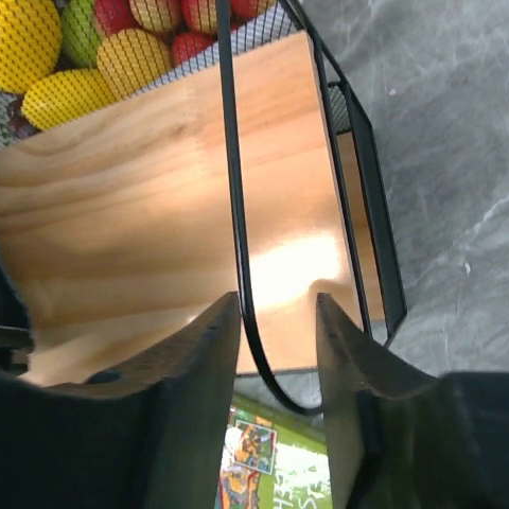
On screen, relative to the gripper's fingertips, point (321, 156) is higher.
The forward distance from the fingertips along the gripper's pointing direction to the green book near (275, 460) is 0.7cm.
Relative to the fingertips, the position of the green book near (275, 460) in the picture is lower.
